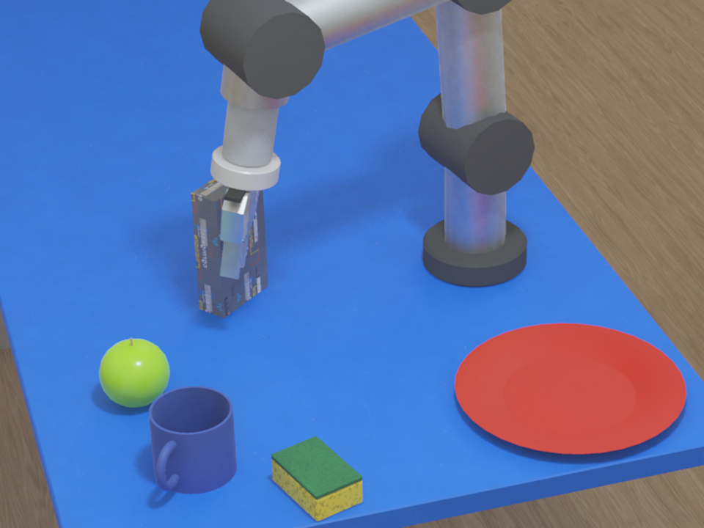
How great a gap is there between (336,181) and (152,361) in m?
0.581

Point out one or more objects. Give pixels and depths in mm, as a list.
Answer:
- sponge (317,478): 2098 mm

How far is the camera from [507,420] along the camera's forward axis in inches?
87.59

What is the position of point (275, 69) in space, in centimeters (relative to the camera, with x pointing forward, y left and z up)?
(217.1, 8.5, 21.5)

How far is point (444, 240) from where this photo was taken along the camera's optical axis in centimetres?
252.3

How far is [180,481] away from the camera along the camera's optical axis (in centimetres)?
213.1

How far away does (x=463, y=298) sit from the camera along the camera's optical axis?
2.468 m

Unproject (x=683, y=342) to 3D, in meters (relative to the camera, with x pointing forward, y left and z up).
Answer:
(3.767, -0.636, -0.151)

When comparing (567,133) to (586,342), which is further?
(567,133)

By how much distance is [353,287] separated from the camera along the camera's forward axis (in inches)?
98.30

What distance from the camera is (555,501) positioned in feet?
11.012

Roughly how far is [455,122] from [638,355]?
1.185 feet

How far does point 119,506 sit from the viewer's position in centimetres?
212.2

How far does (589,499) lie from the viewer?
11.021 feet

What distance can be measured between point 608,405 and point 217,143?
0.839 meters

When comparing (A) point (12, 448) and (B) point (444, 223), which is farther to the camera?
(A) point (12, 448)

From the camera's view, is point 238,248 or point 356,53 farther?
point 356,53

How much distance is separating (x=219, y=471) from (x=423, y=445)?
235 millimetres
